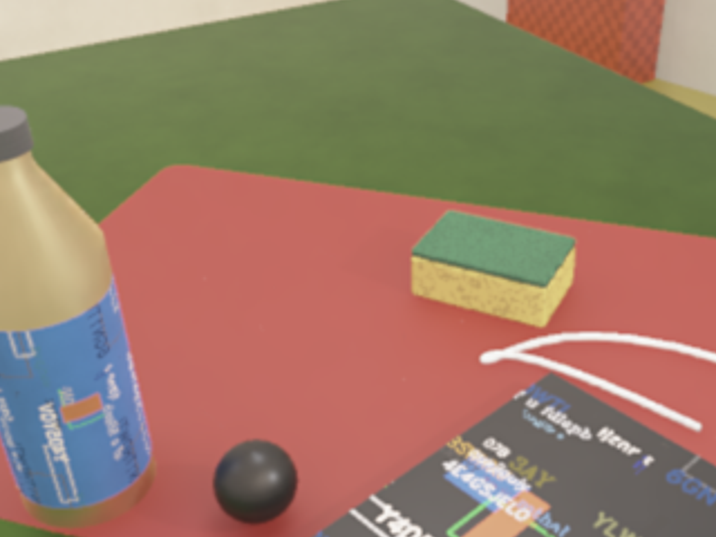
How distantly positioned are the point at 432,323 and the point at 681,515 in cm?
22.6

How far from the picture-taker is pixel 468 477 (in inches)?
19.33

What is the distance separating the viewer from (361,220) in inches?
29.85

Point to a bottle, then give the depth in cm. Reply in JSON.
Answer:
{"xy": [45, 330], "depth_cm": 43.6}

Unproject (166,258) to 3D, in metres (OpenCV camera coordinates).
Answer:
(-0.140, -0.007, 0.721)

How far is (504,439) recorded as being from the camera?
514 mm

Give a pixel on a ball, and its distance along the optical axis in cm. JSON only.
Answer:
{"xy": [256, 482], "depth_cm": 47.0}

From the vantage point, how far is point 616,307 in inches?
25.27

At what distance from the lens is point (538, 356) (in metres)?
0.600

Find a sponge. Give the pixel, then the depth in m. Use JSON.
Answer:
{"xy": [493, 267], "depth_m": 0.623}

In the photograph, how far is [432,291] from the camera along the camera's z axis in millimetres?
655

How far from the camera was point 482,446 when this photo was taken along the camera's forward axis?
510 mm

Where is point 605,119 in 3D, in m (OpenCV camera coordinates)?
(0.237, -0.143, 0.907)

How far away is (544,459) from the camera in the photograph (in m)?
0.499
